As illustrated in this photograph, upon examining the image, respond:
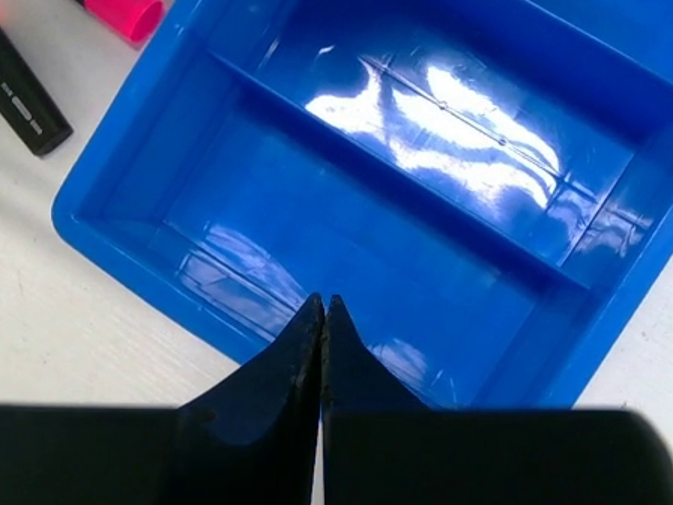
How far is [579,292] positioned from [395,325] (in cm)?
9.0

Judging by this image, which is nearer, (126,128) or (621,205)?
(126,128)

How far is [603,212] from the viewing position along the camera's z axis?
0.889 ft

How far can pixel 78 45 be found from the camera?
0.31 m

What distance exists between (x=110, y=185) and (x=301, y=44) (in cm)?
12.0

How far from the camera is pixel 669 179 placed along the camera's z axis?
0.694ft

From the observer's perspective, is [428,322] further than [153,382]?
No

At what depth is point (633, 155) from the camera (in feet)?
0.89

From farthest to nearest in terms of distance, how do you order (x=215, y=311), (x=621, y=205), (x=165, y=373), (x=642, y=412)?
(x=165, y=373)
(x=642, y=412)
(x=621, y=205)
(x=215, y=311)

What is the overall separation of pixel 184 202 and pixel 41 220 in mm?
81

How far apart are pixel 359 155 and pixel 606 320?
125mm

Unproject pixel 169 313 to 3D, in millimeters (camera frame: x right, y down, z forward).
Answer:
(-62, 22, 219)

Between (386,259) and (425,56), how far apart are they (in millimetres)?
101

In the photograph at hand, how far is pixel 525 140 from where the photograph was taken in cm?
27.9

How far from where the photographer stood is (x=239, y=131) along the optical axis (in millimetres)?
296

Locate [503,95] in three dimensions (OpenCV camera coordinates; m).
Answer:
(0.081, -0.076, 0.280)

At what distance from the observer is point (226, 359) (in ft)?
0.99

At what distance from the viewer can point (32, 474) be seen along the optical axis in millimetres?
32

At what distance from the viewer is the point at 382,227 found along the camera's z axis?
0.29m

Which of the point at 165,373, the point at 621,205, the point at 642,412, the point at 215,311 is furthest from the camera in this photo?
the point at 165,373

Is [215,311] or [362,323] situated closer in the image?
[215,311]

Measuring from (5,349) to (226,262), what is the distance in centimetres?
13.2

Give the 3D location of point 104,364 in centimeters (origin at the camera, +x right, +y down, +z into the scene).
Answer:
(-12.1, 5.8, 31.0)
